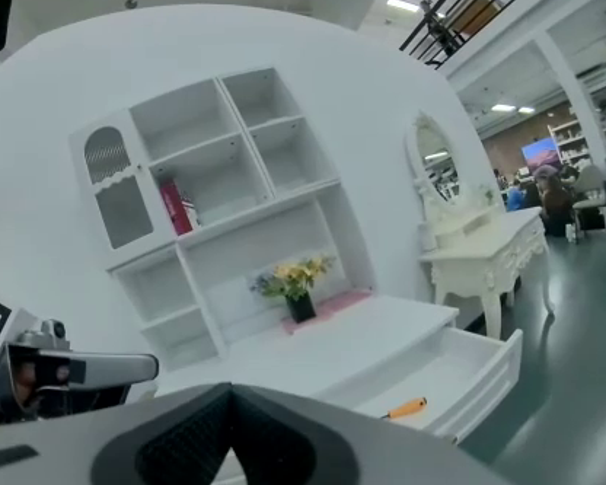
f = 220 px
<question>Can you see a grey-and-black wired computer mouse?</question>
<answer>nope</answer>
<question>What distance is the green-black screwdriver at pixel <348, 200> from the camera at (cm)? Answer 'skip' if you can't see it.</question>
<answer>skip</answer>
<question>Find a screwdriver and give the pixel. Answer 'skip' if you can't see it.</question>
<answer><410, 408></answer>
